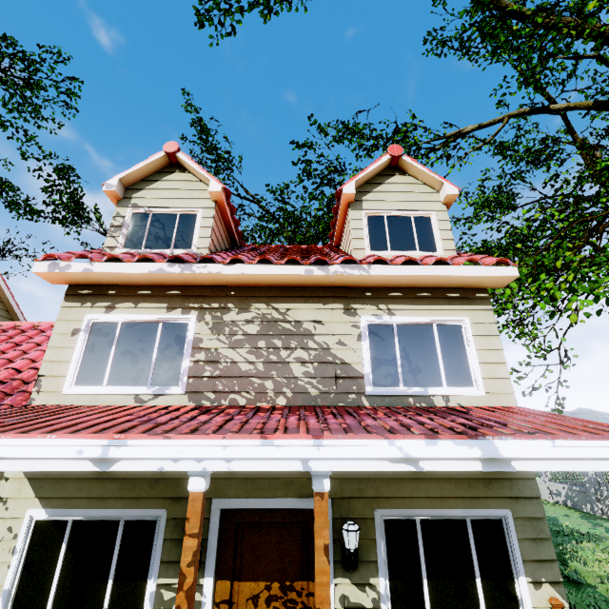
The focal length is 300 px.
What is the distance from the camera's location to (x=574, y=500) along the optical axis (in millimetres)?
15914

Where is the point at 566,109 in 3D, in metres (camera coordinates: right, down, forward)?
(8.76, -6.50, 10.17)

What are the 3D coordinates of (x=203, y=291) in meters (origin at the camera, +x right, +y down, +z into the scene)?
(-1.92, -0.24, 5.76)

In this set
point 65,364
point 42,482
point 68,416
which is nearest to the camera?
point 68,416

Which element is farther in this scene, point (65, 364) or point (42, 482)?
point (65, 364)

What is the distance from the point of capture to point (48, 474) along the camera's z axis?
14.9 ft

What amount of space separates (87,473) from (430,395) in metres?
5.49

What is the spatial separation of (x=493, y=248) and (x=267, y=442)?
17.6 m

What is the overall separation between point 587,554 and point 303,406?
11.5 metres

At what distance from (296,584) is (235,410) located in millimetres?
2475

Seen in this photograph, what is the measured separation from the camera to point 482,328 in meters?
5.55

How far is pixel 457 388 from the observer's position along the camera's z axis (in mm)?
5160

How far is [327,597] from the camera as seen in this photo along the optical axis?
2.64 meters

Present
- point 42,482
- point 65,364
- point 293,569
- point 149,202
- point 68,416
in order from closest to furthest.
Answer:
point 68,416
point 293,569
point 42,482
point 65,364
point 149,202

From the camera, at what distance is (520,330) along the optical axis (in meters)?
12.2

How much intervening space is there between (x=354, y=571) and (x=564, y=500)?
19.5m

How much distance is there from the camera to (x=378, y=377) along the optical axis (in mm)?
5242

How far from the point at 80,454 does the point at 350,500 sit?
3.55 m

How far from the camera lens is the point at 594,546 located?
10.3m

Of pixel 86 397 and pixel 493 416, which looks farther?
pixel 86 397

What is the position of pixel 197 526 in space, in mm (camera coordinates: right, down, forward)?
(-991, 2057, 2818)

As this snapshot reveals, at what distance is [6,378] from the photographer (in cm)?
674

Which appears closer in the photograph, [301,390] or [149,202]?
[301,390]
